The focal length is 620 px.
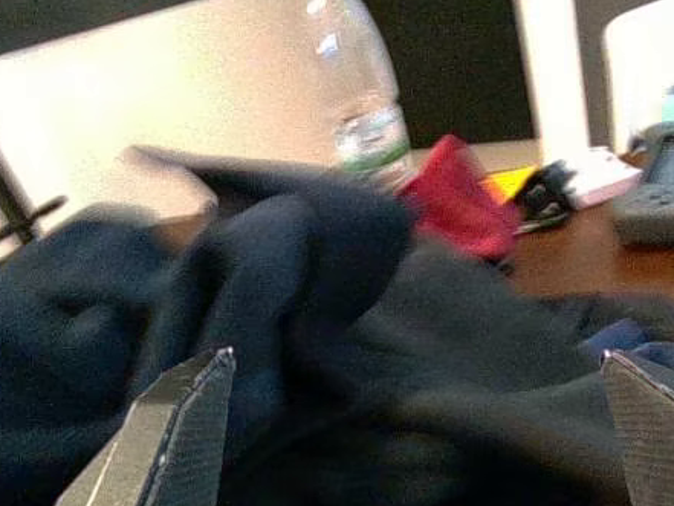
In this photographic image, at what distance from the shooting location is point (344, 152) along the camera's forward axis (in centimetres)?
62.3

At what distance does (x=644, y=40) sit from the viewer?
107.3 centimetres

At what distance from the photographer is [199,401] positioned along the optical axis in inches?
3.59

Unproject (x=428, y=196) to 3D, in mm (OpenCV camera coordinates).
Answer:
(59, -37, 391)

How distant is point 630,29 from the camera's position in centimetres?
107.1

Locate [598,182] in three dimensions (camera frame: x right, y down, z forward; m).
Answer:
(0.248, -0.067, 0.570)

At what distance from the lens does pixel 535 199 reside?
0.577 metres

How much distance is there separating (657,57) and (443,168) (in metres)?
0.902

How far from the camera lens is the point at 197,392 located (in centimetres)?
9.2

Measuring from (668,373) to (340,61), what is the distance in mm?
546

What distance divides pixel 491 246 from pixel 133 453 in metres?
0.348

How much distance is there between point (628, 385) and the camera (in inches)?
3.89

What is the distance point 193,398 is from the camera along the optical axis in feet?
0.295

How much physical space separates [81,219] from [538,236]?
426 millimetres
